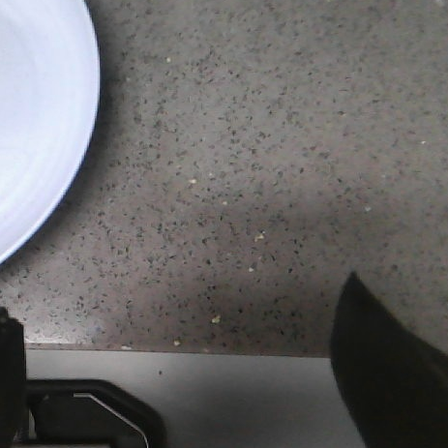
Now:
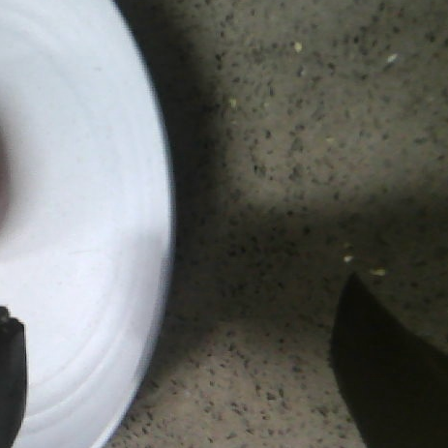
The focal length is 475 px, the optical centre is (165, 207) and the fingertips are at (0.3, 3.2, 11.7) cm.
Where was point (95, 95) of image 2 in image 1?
[41, 52]
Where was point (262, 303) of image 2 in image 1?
[125, 195]
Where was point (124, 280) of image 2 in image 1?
[37, 167]
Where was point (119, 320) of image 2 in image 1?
[27, 193]
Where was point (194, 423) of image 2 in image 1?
[62, 273]
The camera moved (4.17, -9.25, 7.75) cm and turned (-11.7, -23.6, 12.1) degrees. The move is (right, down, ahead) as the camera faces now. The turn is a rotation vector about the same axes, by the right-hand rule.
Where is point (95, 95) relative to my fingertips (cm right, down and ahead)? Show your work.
In image 1: (41, 52)
Lens distortion: small
Without the rotation = (41, 52) rotated by (11.7, 23.6, -12.1) degrees = (195, -46)
Shift in y = -46 - 95 = -141 px
Pixels from centre = -46 - 207 = -253 px
Depth = (focal length * move down - pixels from centre * move ahead) / shift = (475 * (-9.25) - (-253) * 7.75) / (-141) = (-4393.75 - (-1960.75)) / (-141) = -2433 / (-141) = 17.3 cm
Right of the camera = (x - centre x) * depth / focal length = (95 - 165) * 17.3 / 475 = -2.5 cm
Down from the camera = (y - centre y) * depth / focal length = (95 - 207) * 17.3 / 475 = -4.1 cm
From the fingertips = (right, down, depth) - fingertips = (-2.5, -4.1, 17.3) - (0.3, 3.2, 11.7) = (-2.8, -7.3, 5.6) cm
If I closed now, would that point be between the fingertips? no
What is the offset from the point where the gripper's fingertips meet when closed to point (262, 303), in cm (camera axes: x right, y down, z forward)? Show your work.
In image 1: (125, 195)
Lens distortion: small
Without the rotation = (125, 195) rotated by (11.7, 23.6, -12.1) degrees = (314, 80)
Shift in y = 80 - 303 = -223 px
Pixels from centre = 80 - 207 = -127 px
Depth = (focal length * move down - pixels from centre * move ahead) / shift = (475 * (-9.25) - (-127) * 7.75) / (-223) = (-4393.75 - (-984.25)) / (-223) = -3409.5 / (-223) = 15.3 cm
Right of the camera = (x - centre x) * depth / focal length = (262 - 165) * 15.3 / 475 = 3.1 cm
Down from the camera = (y - centre y) * depth / focal length = (303 - 207) * 15.3 / 475 = 3.1 cm
From the fingertips = (right, down, depth) - fingertips = (3.1, 3.1, 15.3) - (0.3, 3.2, 11.7) = (2.8, -0.1, 3.6) cm
If I closed now, would that point be between the fingertips? no
